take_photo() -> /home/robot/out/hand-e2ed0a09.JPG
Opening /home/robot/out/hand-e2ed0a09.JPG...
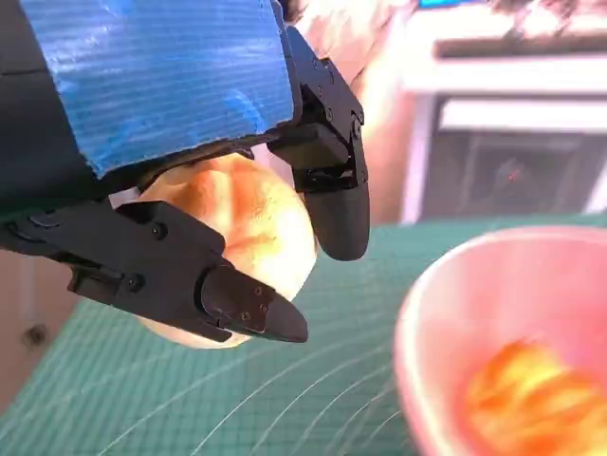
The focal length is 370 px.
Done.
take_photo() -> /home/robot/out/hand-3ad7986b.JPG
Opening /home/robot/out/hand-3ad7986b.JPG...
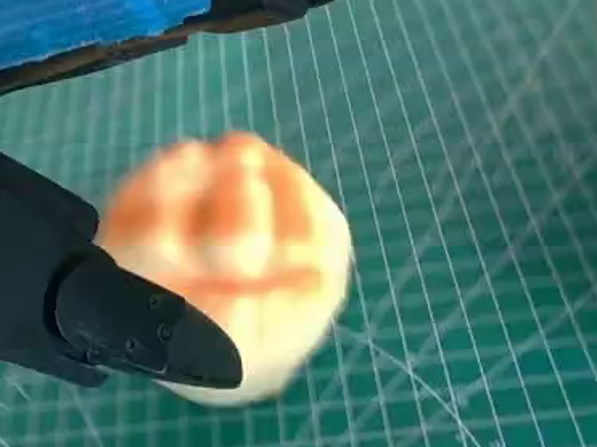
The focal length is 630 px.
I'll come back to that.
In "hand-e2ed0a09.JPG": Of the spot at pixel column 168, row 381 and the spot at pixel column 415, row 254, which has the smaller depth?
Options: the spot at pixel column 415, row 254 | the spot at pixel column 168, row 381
the spot at pixel column 168, row 381
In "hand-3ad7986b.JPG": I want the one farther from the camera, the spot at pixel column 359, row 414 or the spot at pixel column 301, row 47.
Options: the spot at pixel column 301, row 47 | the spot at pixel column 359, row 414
the spot at pixel column 301, row 47
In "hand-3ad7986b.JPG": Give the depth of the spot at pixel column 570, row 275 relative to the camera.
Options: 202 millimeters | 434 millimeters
202 millimeters
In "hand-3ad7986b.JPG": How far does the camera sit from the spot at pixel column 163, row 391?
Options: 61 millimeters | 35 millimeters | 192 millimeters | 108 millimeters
192 millimeters
